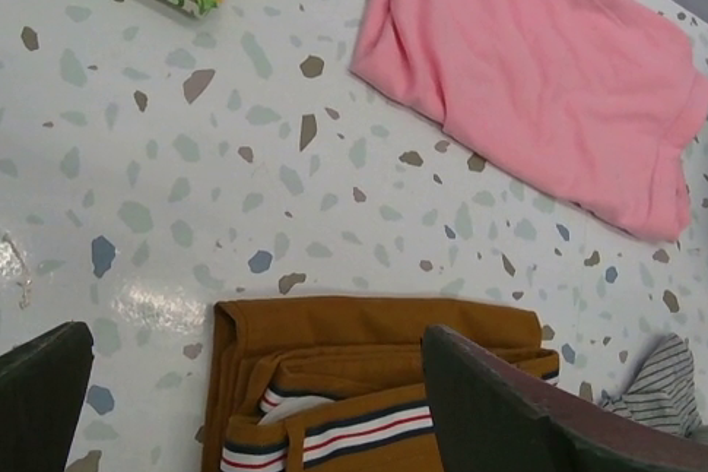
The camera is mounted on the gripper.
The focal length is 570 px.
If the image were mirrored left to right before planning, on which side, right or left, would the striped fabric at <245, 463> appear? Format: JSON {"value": "right"}
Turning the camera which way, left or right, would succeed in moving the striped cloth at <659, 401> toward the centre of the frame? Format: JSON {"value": "right"}
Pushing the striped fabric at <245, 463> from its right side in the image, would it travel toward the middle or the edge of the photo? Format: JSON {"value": "the edge"}
